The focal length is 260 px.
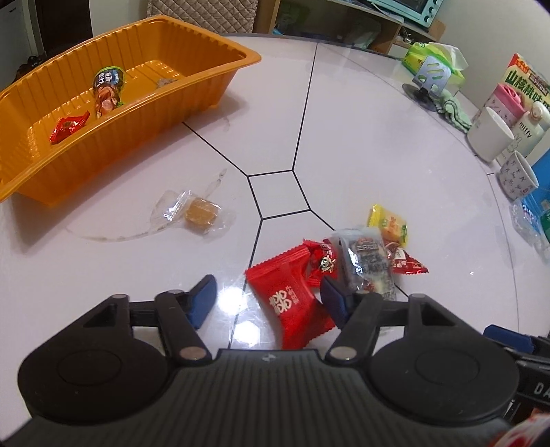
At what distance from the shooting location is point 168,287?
6.58 inches

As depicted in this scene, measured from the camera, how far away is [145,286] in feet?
0.535

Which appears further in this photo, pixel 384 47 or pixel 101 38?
pixel 384 47

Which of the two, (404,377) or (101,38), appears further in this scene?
(101,38)

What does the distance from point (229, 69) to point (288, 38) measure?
33.2cm

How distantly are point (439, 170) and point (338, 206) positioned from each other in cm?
20.2

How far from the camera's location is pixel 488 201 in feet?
1.001

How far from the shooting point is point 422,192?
269 millimetres

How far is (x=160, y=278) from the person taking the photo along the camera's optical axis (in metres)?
0.168

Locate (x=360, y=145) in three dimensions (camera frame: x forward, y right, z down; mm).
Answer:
(284, 110, -85)

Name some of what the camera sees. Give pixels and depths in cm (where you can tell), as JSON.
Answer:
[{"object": "tube snack", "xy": [108, 91], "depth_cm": 21.4}, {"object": "big red packet", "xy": [288, 299], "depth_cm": 15.4}, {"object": "grey-clear packet", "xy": [367, 264]}, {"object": "clear-wrapped brown candy", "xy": [201, 213]}, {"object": "orange tray", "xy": [220, 89], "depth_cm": 24.3}, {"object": "red candy", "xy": [67, 127], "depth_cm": 19.2}]

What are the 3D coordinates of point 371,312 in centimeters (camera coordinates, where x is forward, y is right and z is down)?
(8.1, 3.6, 3.4)

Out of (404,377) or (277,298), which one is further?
(277,298)

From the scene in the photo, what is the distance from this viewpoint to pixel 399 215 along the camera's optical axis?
0.794ft

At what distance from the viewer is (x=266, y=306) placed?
6.86 inches

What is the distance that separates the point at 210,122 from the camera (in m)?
0.255

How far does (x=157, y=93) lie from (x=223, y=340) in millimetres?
187

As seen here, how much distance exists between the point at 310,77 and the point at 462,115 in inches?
13.78
